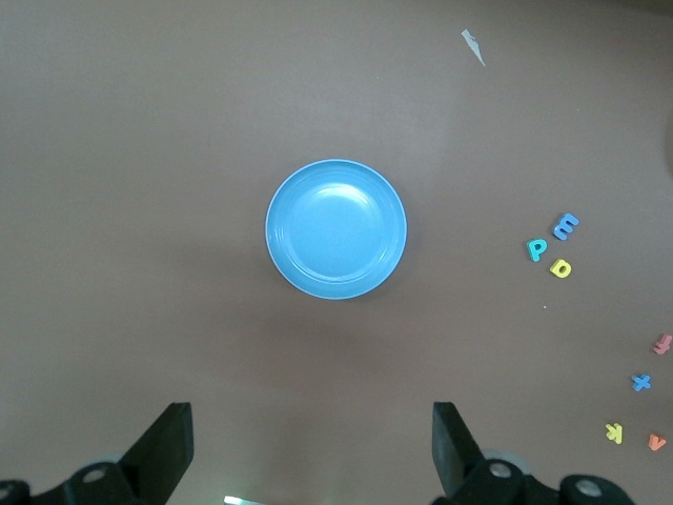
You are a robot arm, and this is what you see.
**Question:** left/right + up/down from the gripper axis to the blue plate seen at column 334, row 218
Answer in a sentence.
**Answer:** Shift 0.3 cm to the right and 8.1 cm up.

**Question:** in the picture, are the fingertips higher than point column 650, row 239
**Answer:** No.

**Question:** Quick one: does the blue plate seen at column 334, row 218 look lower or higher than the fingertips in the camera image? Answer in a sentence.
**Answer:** The blue plate seen at column 334, row 218 is higher in the camera image.

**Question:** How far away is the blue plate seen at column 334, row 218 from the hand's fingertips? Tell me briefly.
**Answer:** About 43.8 cm.

